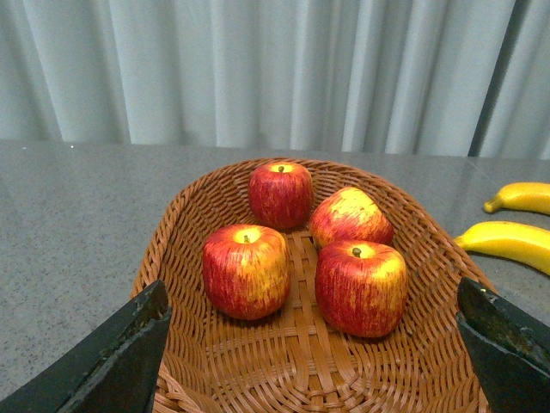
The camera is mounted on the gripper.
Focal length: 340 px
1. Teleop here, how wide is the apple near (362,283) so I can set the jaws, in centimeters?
6.4 centimetres.
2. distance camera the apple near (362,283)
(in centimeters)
22.6 centimetres.
